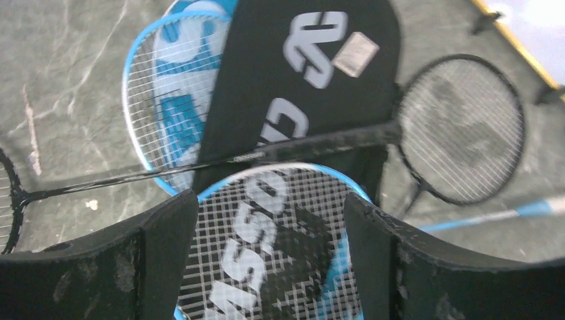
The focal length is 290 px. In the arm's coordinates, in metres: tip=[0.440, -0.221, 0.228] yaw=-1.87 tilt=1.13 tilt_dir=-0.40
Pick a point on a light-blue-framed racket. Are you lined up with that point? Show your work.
Light-blue-framed racket: pixel (171, 66)
Where the gripper would land if it went straight down: (241, 213)
Gap right in the picture: about -0.091 m
Gap up in the picture: about 0.170 m
Picture right, in the arm's axes = (cos(yaw), sin(yaw)) = (cos(-1.87), sin(-1.87)) = (-0.295, -0.956)
Picture up, in the arm's axes = (-sin(yaw), cos(yaw)) = (0.956, -0.295)
Move = gap right * picture right + gap up * picture up = -0.091 * (-0.295, -0.956) + 0.170 * (0.956, -0.295) = (0.189, 0.037) m
New position = tip + move = (0.440, -0.221) + (0.189, 0.037) = (0.629, -0.184) m
Length of the move = sqrt(0.189^2 + 0.037^2) = 0.193 m
Lined up (within 0.02 m)? 0.193 >= 0.02, so no
